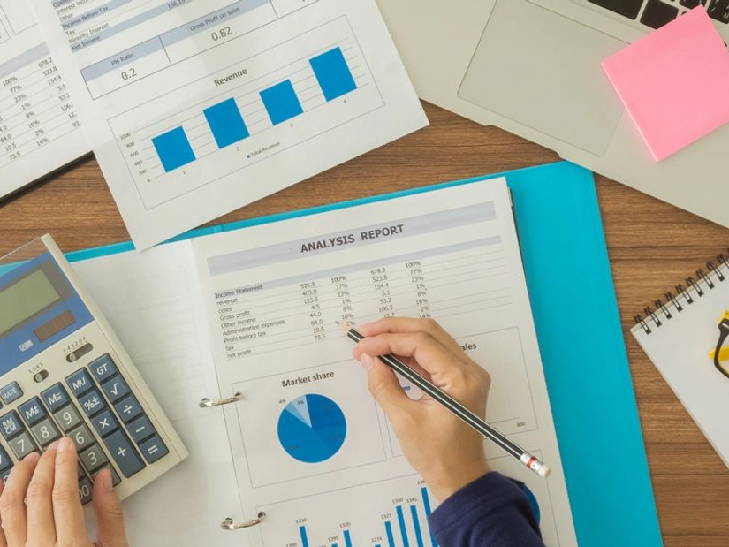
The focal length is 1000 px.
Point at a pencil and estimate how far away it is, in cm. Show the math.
Pixel: (457, 408)
Endpoints: (338, 324), (549, 474)
Apparent span = sqrt((549 - 338)^2 + (474 - 324)^2) = 259 px
Actual span: about 15.6 cm
Depth = focal length * actual span / apparent span = 1000 * 15.6 / 259 = 60.2 cm
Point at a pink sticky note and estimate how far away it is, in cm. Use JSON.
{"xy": [679, 83], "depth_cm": 66.7}
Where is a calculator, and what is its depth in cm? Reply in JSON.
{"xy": [36, 373], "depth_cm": 65.0}
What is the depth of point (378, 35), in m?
0.676
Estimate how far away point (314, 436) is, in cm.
67.4
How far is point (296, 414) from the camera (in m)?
0.675
